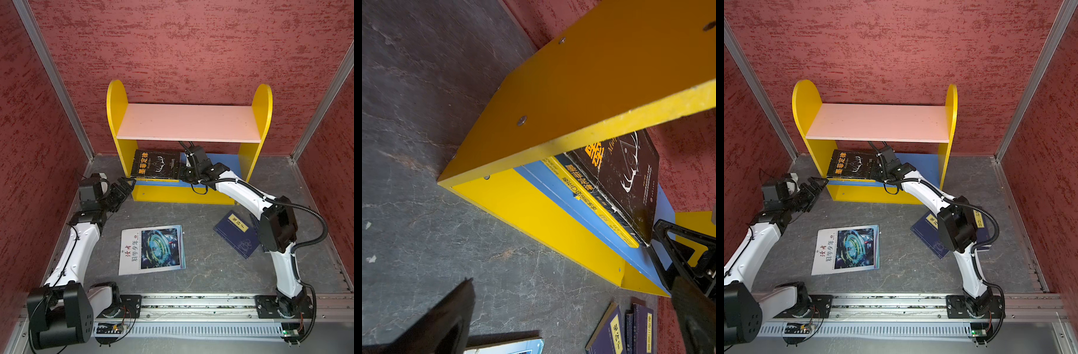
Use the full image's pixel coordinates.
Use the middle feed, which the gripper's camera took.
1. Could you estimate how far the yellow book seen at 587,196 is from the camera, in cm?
The yellow book seen at 587,196 sits about 19.4 centimeters away.
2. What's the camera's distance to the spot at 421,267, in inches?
The camera is 9.3 inches from the spot at 421,267.
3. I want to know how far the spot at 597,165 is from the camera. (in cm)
It's 18.7 centimeters away.
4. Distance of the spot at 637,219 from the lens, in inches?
It's about 9.3 inches away.
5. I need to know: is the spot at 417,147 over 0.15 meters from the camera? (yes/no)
yes
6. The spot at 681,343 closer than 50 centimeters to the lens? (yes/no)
no
